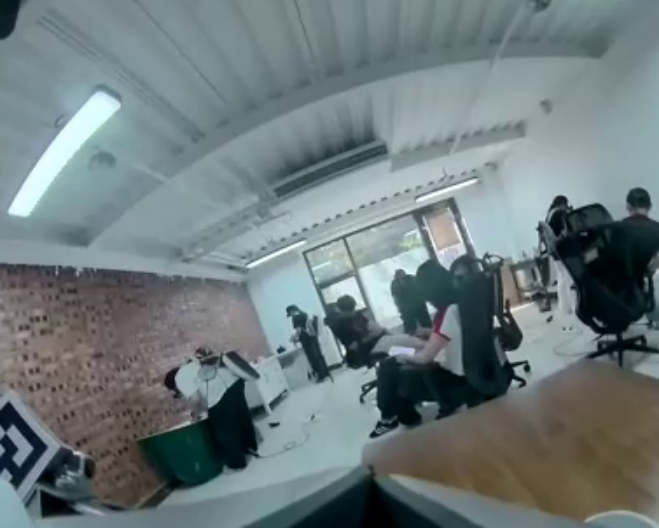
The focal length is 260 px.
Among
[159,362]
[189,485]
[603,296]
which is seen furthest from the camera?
[159,362]

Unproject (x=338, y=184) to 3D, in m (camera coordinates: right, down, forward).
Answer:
(0.098, -1.008, 3.409)

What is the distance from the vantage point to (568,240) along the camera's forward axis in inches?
53.18

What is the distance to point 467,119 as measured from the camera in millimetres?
3158

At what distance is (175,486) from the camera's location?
199.2 cm

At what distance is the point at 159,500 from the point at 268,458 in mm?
1226

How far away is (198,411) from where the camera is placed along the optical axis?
223.2 cm

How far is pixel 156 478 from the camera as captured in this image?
189.0 centimetres

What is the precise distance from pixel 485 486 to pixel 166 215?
3.80 m

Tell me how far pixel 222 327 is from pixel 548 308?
5.32 m

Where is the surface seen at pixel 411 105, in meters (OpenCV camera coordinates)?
(0.862, -1.834, 2.835)

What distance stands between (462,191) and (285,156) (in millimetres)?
3414

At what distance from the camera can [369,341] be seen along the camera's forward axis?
8.975ft

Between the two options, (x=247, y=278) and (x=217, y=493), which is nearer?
(x=217, y=493)

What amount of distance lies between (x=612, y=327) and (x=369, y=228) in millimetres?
4055

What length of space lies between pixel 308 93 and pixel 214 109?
0.78 metres

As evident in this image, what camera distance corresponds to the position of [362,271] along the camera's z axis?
479.0 cm

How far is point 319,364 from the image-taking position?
4434 mm

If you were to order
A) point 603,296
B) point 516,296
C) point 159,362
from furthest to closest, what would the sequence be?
point 516,296 → point 159,362 → point 603,296

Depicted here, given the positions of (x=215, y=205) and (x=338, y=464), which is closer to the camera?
(x=338, y=464)

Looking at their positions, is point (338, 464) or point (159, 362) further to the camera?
point (159, 362)

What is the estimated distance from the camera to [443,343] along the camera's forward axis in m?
1.21

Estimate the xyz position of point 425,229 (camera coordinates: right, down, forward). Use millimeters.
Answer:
(1721, -667, 4691)
